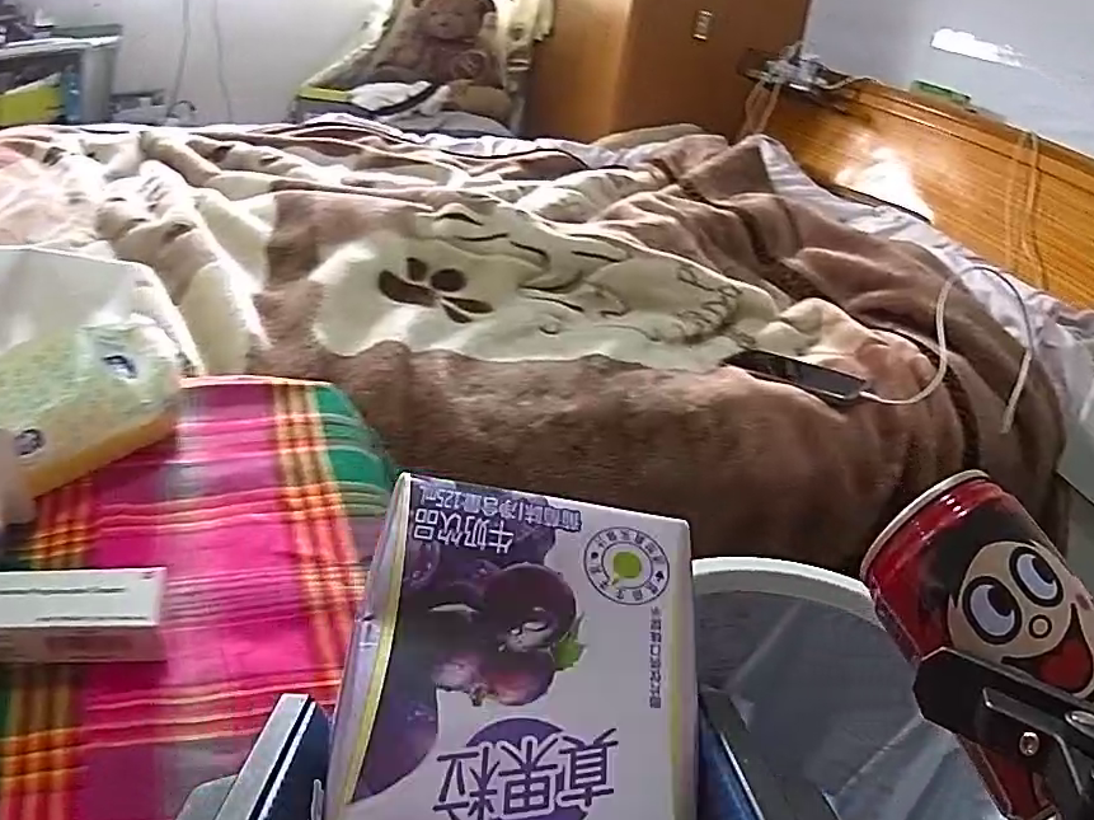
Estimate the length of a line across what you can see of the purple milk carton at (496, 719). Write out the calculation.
Real size ≈ 5.1 cm
Opposite edges: (338, 701), (697, 743)
Size in pixels = √((697 - 338)² + (743 - 701)²) = 361 px
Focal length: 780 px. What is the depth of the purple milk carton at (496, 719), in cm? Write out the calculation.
Depth = focal length · real size / size in pixels = 780 · 5.1 / 361 = 11.0 cm
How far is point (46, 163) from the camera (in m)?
1.129
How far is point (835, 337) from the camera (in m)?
0.870
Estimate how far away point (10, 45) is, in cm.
165.5
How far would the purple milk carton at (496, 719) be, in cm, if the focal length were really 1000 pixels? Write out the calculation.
Depth = focal length · real size / size in pixels = 1000 · 5.1 / 361 = 14.1 cm
